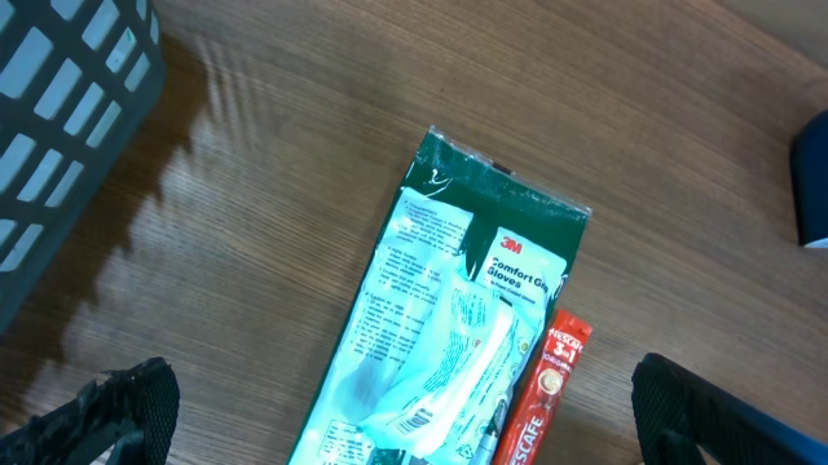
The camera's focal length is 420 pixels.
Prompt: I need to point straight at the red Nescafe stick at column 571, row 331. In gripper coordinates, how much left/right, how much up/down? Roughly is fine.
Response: Shift 114 mm to the right and 126 mm down.

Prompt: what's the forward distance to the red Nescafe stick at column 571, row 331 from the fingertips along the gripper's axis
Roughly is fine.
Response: That'd be 172 mm.

